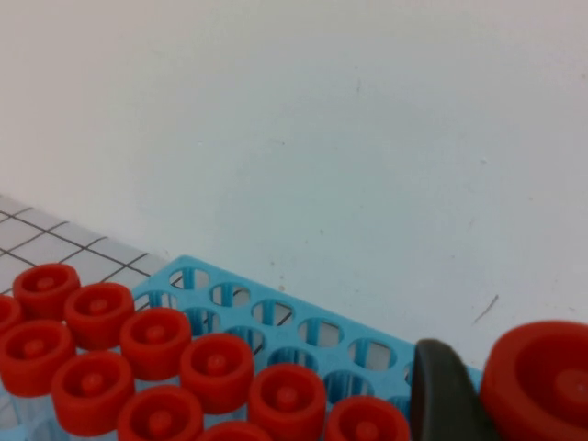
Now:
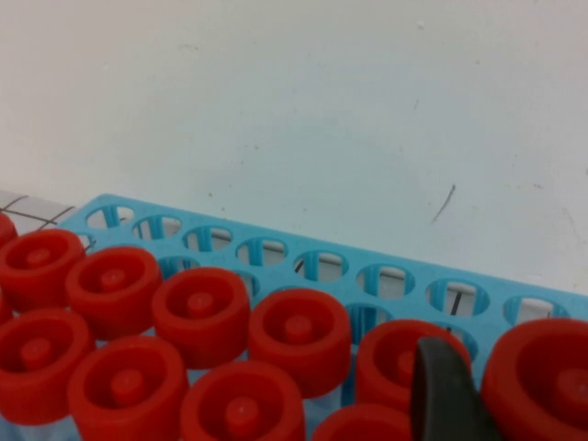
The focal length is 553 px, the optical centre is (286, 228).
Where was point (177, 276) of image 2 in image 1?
[269, 368]
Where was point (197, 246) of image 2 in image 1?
[261, 317]
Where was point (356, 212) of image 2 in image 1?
[404, 302]
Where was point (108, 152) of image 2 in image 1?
[188, 213]
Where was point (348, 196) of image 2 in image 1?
[399, 287]
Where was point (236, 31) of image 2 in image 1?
[321, 136]
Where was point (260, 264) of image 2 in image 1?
[316, 343]
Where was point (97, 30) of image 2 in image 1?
[199, 115]
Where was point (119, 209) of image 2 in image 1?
[197, 271]
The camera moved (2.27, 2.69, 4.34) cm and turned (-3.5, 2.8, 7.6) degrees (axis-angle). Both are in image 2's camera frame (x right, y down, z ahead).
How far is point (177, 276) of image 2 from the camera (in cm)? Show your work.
In image 1: (269, 368)
Lens distortion: small
Corrected for the turn = (269, 368) rotated by (3.5, -2.8, -7.6) degrees = (259, 336)
Shift in x = 259 − 177 = 82 px
Pixels from centre = 259 − 286 = -27 px
Depth = (focal length × move right − pixels from centre × move ahead) ÷ shift = (553 × 2.27 − (-27) × 4.34) ÷ 82 = (1255.31 − (-117.18)) ÷ 82 = 1372.49 ÷ 82 = 16.7 cm
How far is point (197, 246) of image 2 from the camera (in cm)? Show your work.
In image 1: (261, 317)
Lens distortion: small
Corrected for the turn = (261, 317) rotated by (3.5, -2.8, -7.6) degrees = (244, 287)
Shift in x = 244 − 197 = 47 px
Pixels from centre = 244 − 286 = -42 px
Depth = (focal length × move right − pixels from centre × move ahead) ÷ shift = (553 × 2.27 − (-42) × 4.34) ÷ 47 = (1255.31 − (-182.28)) ÷ 47 = 1437.59 ÷ 47 = 30.6 cm
